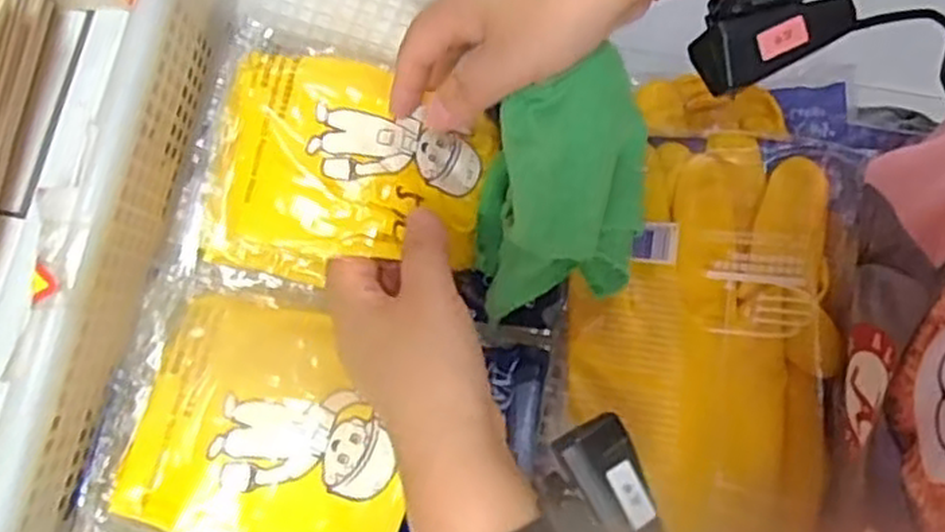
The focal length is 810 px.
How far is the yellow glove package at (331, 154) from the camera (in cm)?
41.5
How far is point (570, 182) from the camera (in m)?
0.35
